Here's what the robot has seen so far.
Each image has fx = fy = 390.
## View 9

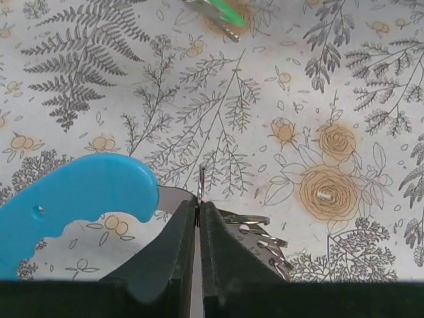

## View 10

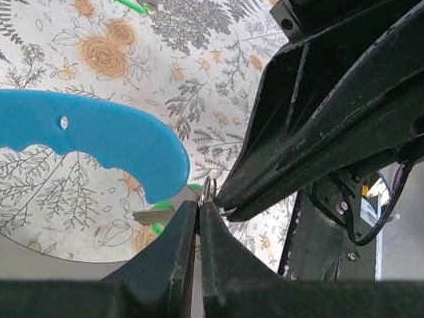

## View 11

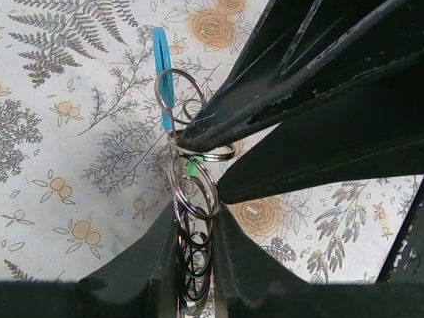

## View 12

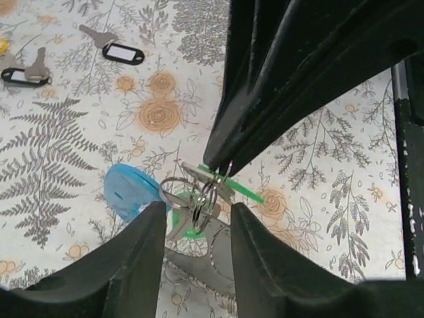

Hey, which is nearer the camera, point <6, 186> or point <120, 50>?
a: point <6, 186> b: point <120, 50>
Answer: a
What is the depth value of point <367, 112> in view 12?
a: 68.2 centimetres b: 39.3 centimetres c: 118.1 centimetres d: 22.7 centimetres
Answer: b
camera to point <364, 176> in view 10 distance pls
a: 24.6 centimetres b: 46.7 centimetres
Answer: b
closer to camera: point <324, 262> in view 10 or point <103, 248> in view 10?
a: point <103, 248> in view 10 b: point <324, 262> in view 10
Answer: a
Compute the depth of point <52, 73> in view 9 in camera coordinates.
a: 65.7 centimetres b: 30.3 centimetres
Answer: b
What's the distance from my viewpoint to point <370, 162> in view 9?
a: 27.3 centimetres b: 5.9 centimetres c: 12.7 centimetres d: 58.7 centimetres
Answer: a
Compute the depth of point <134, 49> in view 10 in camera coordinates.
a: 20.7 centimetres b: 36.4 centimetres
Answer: b
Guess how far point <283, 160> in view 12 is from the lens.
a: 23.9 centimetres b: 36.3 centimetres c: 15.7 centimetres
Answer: b
